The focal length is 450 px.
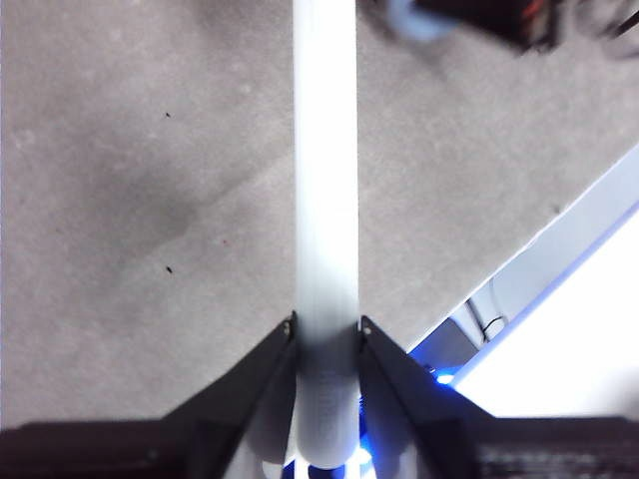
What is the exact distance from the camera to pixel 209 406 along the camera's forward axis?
83 mm

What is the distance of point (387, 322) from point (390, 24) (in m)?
0.270

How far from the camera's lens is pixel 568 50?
45.0 centimetres

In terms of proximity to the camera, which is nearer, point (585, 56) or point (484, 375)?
point (484, 375)

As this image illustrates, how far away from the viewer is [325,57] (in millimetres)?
116

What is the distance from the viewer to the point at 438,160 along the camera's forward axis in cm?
38.8

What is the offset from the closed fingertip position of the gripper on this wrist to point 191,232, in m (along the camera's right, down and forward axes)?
(-0.099, -0.033, 0.198)

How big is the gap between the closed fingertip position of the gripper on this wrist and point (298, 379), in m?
0.018

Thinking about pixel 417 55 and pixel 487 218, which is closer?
pixel 487 218

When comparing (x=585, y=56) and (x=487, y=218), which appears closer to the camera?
(x=487, y=218)

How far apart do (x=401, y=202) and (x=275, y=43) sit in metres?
0.173

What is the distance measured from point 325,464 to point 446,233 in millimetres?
280

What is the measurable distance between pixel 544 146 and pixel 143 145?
1.123ft

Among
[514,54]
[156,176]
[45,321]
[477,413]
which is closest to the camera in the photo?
[477,413]

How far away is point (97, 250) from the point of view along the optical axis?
31.5cm

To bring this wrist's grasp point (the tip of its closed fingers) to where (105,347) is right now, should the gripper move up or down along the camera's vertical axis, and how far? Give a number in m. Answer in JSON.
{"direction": "down", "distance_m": 0.044}

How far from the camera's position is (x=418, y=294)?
351 millimetres

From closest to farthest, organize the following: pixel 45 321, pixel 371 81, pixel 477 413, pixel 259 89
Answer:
pixel 477 413 < pixel 45 321 < pixel 259 89 < pixel 371 81

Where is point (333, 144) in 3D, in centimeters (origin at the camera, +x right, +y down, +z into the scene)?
(0.2, -2.5, 11.6)

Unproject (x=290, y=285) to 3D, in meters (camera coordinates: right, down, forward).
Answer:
(-0.027, 0.034, 0.334)

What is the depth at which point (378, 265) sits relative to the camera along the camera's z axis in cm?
35.2

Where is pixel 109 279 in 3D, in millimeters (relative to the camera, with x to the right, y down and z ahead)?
(-149, 27, 311)

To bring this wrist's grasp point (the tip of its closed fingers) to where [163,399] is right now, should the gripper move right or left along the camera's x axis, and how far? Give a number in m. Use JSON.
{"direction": "left", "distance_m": 0.107}

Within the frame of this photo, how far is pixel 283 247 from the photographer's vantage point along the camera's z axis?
340mm

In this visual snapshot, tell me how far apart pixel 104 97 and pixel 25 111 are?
2.16 inches

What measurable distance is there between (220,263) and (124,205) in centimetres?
8.0

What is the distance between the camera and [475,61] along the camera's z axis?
1.391 feet
